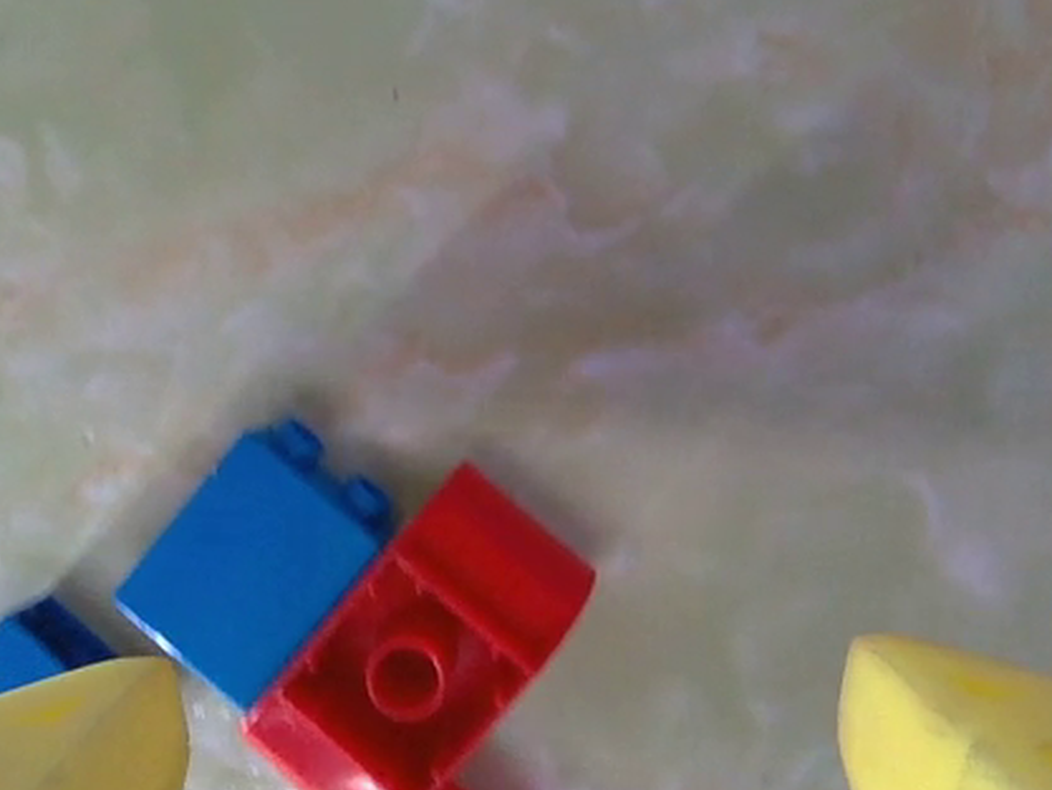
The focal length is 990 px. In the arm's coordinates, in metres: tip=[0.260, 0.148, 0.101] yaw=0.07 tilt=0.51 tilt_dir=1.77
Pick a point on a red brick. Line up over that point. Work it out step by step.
Red brick: pixel (422, 649)
Going straight down, the gripper lands at: (538, 555)
Error right in the picture ~ -0.019 m
Error up in the picture ~ -0.015 m
Picture right, in the arm's axes = (cos(yaw), sin(yaw)) = (cos(0.07), sin(0.07)) = (0.998, 0.070)
Picture up, in the arm's axes = (-sin(yaw), cos(yaw)) = (-0.070, 0.998)
Move = error right * picture right + error up * picture up = -0.019 * (0.998, 0.070) + (-0.015) * (-0.070, 0.998) = (-0.018, -0.016) m
New position = tip + move = (0.260, 0.148) + (-0.018, -0.016) = (0.242, 0.132) m
Distance to move = sqrt((-0.018)**2 + (-0.016)**2) = 0.024 m
Lined up already (within 0.02 m)? 0.024 >= 0.02, so no
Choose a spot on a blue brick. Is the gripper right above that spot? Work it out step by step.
Blue brick: pixel (253, 559)
Going straight down, the gripper lands at: (538, 555)
Error right in the picture ~ -0.049 m
Error up in the picture ~ -0.001 m
Picture right, in the arm's axes = (cos(yaw), sin(yaw)) = (cos(0.07), sin(0.07)) = (0.998, 0.070)
Picture up, in the arm's axes = (-sin(yaw), cos(yaw)) = (-0.070, 0.998)
Move = error right * picture right + error up * picture up = -0.049 * (0.998, 0.070) + (-0.001) * (-0.070, 0.998) = (-0.049, -0.004) m
New position = tip + move = (0.260, 0.148) + (-0.049, -0.004) = (0.211, 0.144) m
Distance to move = sqrt((-0.049)**2 + (-0.004)**2) = 0.049 m
Lined up (within 0.02 m)? 0.049 >= 0.02, so no
